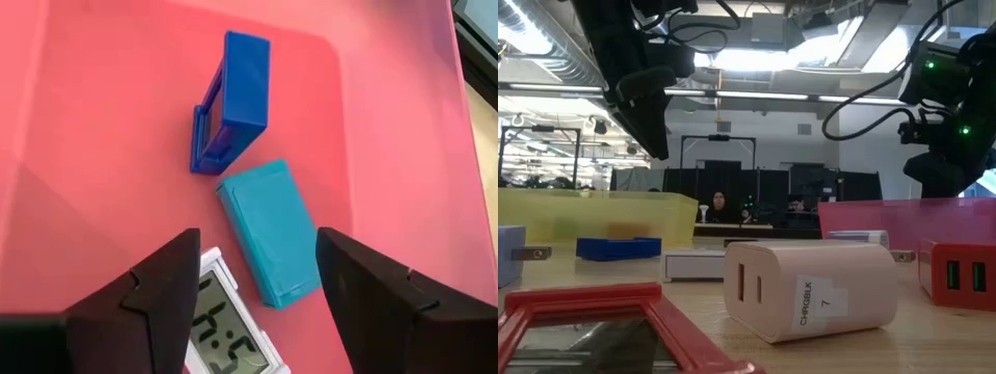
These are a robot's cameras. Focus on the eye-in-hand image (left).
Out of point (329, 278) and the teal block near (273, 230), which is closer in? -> point (329, 278)
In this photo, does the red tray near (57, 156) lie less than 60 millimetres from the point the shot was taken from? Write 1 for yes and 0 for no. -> 0
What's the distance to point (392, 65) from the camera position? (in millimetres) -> around 225 millimetres
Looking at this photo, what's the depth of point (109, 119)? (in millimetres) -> around 157 millimetres
